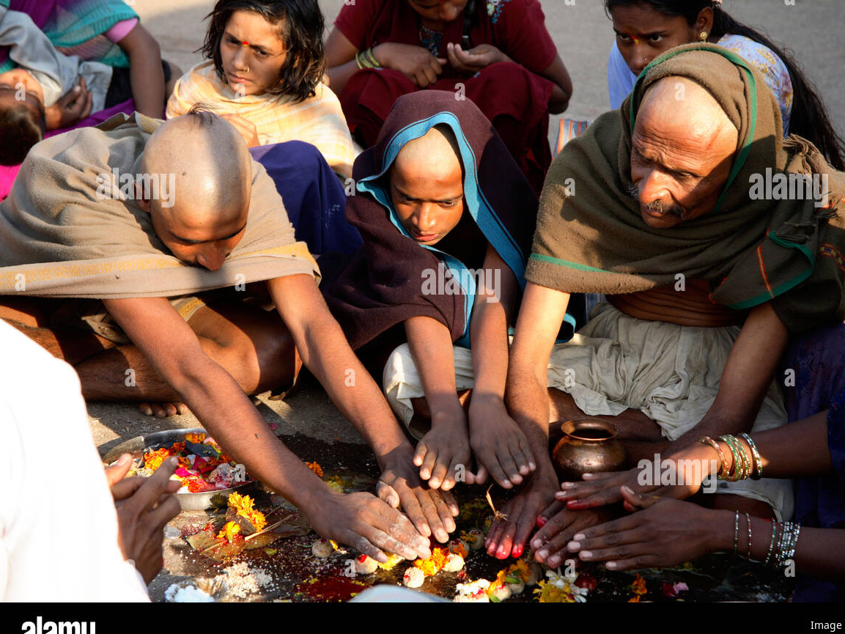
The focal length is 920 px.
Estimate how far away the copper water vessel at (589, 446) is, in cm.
341.8
